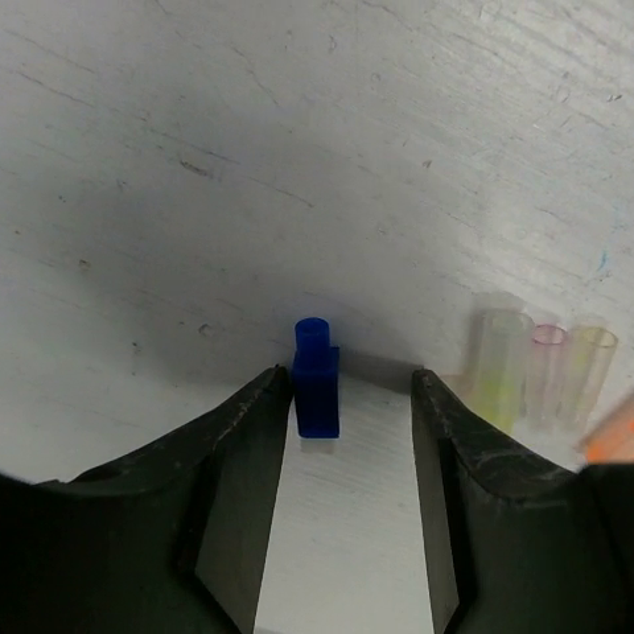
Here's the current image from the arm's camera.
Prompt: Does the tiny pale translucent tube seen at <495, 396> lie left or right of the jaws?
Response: From what I can see, right.

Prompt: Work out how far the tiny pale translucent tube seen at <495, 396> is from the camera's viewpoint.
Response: 15.3 centimeters, roughly.

